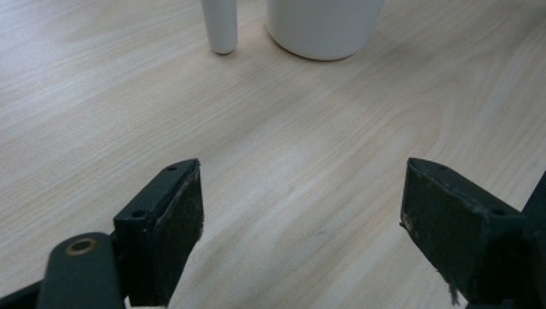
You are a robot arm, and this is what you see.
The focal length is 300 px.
* **farther item, point (152, 3) vs point (427, 221):** point (152, 3)
* **spatial distance the cup at (325, 22) to point (463, 24):** 131mm
* **estimated depth of point (473, 153):** 158mm
* **range delta point (463, 24) minus the cup at (325, 22):** 55mm
* **point (109, 8) distance to camera:** 204mm
